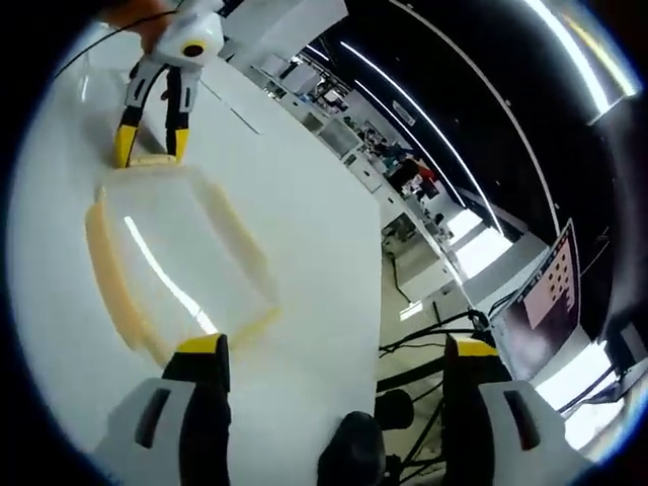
Which is the more faraway one, the surface at (x=443, y=114) or the surface at (x=163, y=197)?
That would be the surface at (x=443, y=114).
Is the surface at (x=386, y=272) nearer to the point the photo was taken from than the surface at (x=268, y=130)? (Y/N)
N
Please report the distance between the lens and the surface at (x=273, y=331). I need it in centimeters.
The surface at (x=273, y=331) sits about 18.3 centimetres away.
Is the surface at (x=431, y=107) at a shallower depth than the surface at (x=167, y=293)? (Y/N)
N
The surface at (x=163, y=197) is how far from the surface at (x=443, y=114), in centimeters?
Approximately 465.7 centimetres.
Tell me how far it is between the surface at (x=268, y=130) and the surface at (x=431, y=107). I need it in centimeters.
Best guess: 440.8 centimetres.
